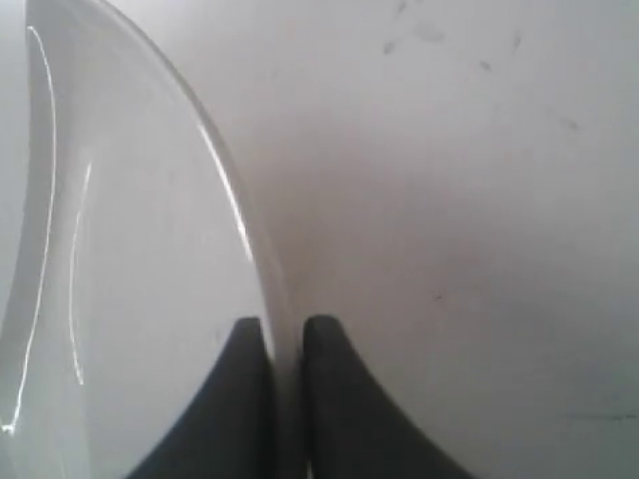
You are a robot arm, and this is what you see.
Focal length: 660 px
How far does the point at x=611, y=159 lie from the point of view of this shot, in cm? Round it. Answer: 19 centimetres
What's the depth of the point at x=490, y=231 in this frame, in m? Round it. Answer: 0.21 metres
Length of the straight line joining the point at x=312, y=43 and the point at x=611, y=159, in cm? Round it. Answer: 11 centimetres
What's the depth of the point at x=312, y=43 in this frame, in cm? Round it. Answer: 25 centimetres
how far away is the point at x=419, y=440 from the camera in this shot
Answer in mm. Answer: 81 millimetres
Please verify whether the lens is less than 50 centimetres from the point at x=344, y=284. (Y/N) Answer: Y
